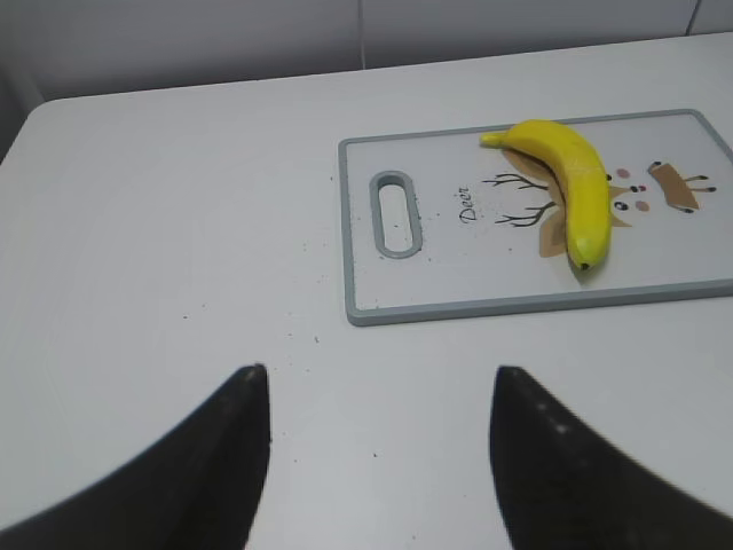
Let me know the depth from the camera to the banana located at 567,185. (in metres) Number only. 0.467
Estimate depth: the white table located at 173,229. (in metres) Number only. 0.507
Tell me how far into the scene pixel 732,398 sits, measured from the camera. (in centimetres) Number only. 36.8
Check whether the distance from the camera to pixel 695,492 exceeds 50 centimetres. No.
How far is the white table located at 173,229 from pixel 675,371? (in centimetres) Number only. 41.3
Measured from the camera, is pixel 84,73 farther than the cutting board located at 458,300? Yes.
